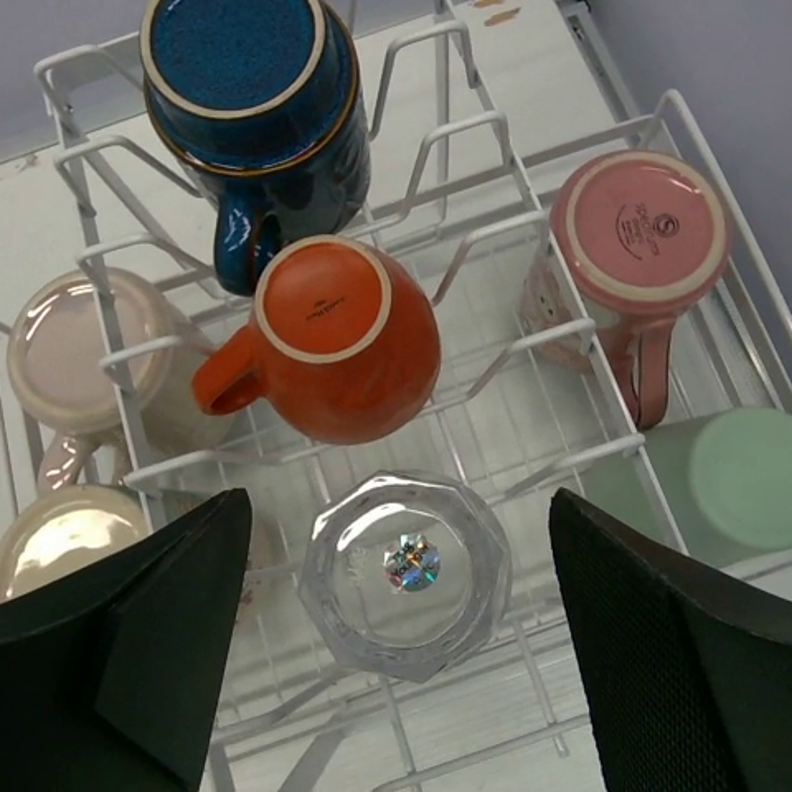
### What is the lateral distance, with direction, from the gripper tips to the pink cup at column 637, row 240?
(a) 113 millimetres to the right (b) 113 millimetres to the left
(a) 113 millimetres to the right

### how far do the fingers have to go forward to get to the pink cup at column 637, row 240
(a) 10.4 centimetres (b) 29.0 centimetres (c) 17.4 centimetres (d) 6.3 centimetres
(c) 17.4 centimetres

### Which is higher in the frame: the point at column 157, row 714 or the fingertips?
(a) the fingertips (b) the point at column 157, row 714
(a) the fingertips

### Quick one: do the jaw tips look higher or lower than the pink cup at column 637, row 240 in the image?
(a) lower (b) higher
(a) lower

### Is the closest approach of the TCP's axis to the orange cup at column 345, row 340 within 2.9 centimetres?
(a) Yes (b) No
(a) Yes

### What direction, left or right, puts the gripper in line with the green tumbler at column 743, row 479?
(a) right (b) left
(a) right

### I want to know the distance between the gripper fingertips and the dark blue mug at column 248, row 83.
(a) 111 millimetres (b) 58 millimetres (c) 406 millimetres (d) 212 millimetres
(a) 111 millimetres

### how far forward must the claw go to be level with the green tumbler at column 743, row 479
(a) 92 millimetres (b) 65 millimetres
(b) 65 millimetres

